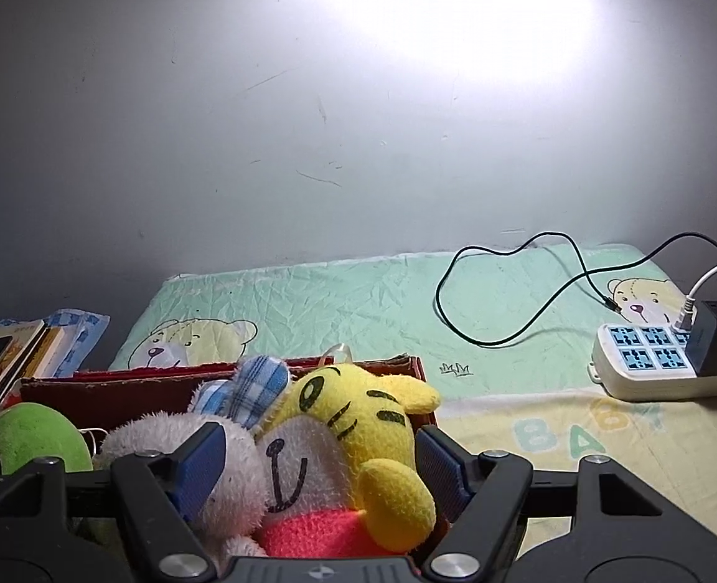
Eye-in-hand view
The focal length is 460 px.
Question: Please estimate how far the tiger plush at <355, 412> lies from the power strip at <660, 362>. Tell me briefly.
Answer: About 355mm.

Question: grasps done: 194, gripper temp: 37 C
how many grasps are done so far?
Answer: 194 grasps

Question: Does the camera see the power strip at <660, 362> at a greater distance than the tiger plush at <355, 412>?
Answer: Yes

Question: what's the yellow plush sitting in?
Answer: a red box

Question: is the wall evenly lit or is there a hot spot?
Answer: There's a blown-out bright spot on the upper part of the wall, with darker areas toward the sides.

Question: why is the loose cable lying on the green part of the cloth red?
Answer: That cable is black, not red.

